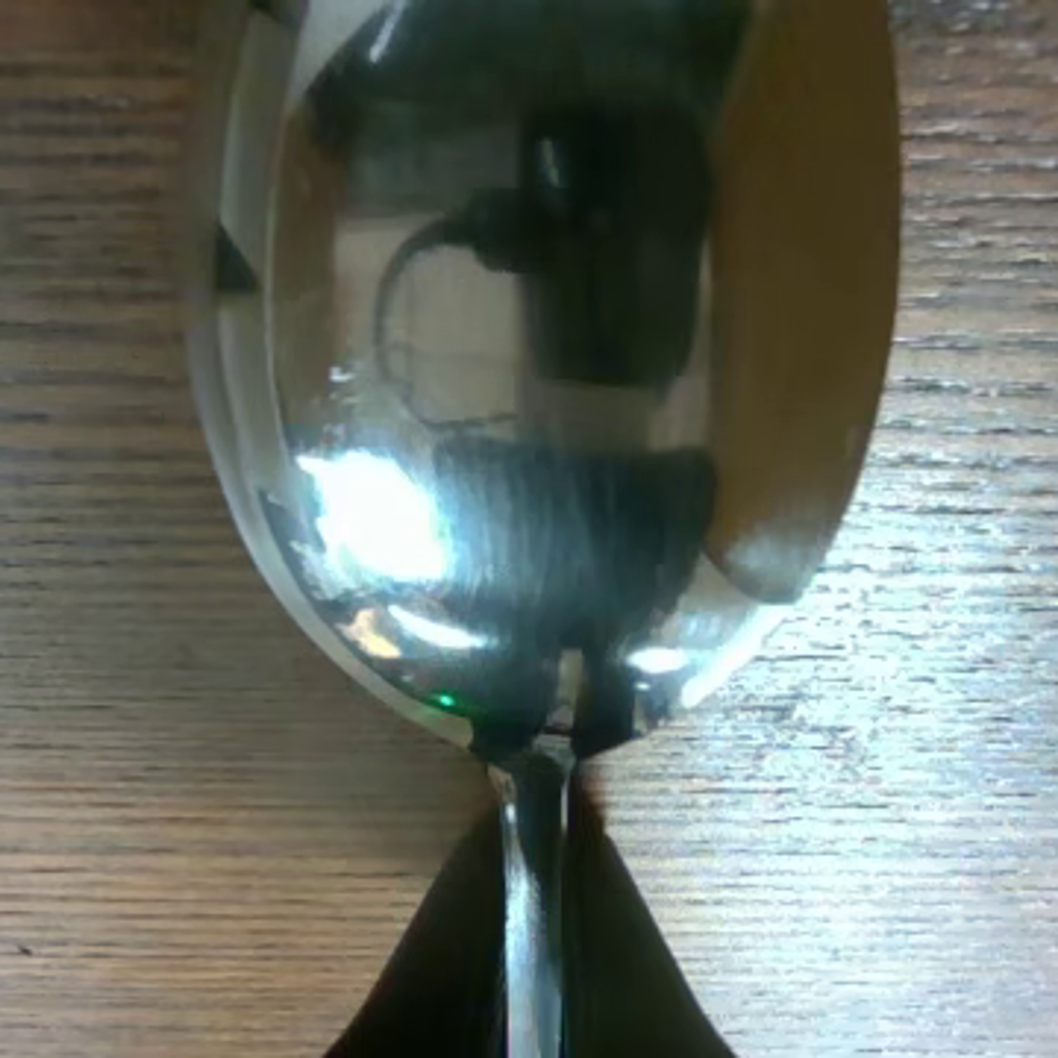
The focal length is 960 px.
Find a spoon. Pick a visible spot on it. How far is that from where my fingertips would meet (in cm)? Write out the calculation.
Where the fingertips would meet: pixel (524, 875), depth ≈ 9.5 cm
Spoon: pixel (545, 230), depth ≈ 6.0 cm
Ahead = object depth - fingertip depth = 6.0 - 9.5 = -3.5 cm
Right of the fingertips ≈ 0.1 cm
Down from the fingertips ≈ -5.3 cm
Total distance = sqrt(ahead^2 + right^2 + down^2) = sqrt((-3.5)^2 + 0.1^2 + (-5.3)^2) = 6.4 cm
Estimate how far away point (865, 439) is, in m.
0.070
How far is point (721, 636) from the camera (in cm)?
7.5
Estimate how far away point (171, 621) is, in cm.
8.0
